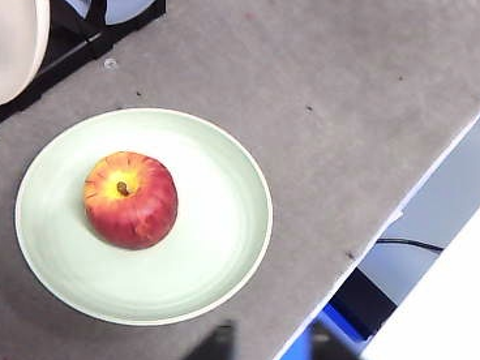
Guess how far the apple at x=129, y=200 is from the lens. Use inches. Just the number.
17.0
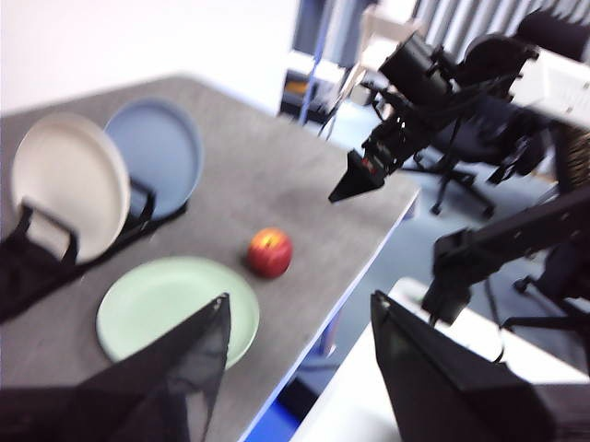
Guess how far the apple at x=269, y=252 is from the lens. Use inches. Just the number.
25.4
